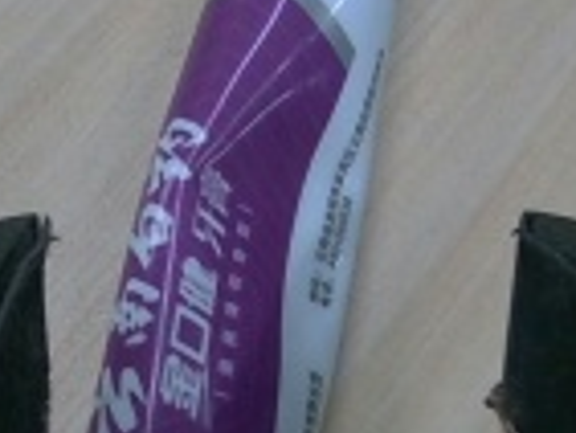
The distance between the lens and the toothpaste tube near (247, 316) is 129 mm.
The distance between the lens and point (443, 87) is 171 mm.
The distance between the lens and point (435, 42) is 175 mm.
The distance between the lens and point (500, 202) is 163 mm.
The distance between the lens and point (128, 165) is 161 mm.
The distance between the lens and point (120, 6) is 174 mm.
